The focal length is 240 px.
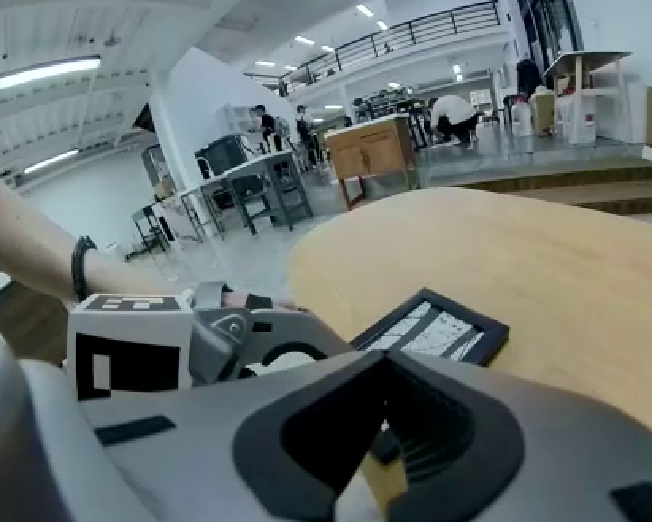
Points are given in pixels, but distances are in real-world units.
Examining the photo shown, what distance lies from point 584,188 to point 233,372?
1832 mm

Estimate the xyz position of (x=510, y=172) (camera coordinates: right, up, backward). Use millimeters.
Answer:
(1290, 621, -1297)

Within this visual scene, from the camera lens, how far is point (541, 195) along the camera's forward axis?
3.347 feet

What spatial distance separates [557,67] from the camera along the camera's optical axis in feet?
3.452

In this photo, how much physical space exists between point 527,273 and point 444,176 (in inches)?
70.95

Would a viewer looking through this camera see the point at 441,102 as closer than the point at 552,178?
No

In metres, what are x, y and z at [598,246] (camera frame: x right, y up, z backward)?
(0.353, 0.006, -0.188)

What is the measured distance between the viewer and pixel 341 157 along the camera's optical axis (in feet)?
5.756

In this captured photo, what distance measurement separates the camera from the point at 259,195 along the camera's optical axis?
2.797 metres

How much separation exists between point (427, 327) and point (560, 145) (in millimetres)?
2290

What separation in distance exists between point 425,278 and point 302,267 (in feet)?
0.855

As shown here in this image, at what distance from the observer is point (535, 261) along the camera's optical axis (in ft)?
0.762

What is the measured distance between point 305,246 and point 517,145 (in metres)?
2.359

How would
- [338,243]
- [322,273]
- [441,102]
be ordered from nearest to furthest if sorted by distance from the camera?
[322,273] → [338,243] → [441,102]

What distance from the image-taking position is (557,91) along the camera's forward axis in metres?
1.446

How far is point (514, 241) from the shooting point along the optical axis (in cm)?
28.1

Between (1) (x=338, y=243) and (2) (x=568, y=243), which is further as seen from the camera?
(1) (x=338, y=243)

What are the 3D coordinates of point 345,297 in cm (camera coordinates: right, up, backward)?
(2.6, -5.3, -34.5)

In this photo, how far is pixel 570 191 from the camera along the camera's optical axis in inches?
36.49

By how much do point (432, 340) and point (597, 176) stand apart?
5.879 feet

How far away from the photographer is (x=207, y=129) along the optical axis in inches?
146.94

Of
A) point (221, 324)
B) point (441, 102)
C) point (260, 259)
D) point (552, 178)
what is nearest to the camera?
point (221, 324)

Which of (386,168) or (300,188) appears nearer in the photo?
(386,168)
